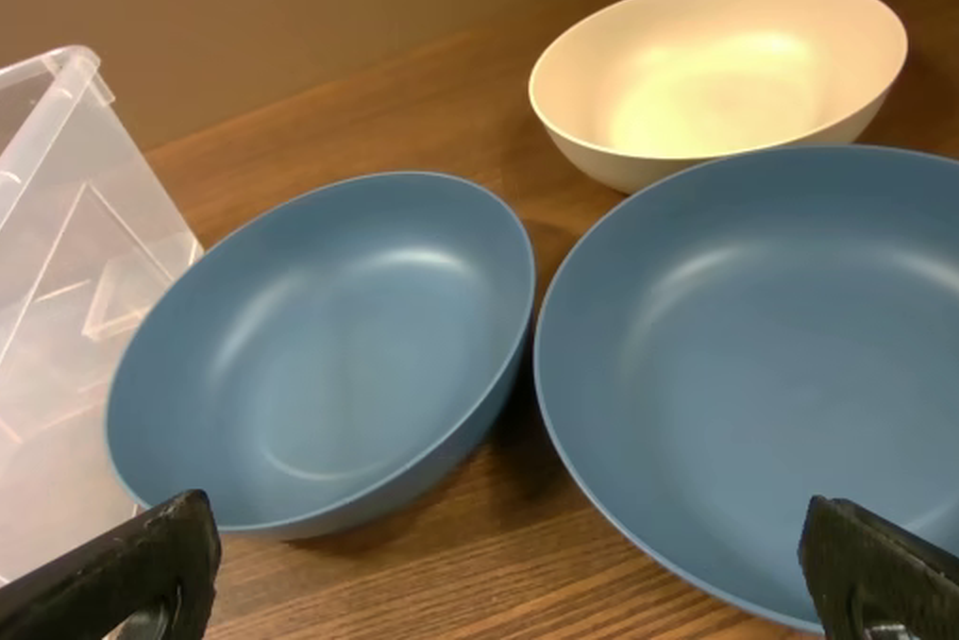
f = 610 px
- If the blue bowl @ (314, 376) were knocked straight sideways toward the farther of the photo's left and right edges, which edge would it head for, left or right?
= right
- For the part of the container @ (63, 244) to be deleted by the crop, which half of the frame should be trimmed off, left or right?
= left
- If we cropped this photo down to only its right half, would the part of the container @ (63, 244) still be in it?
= no
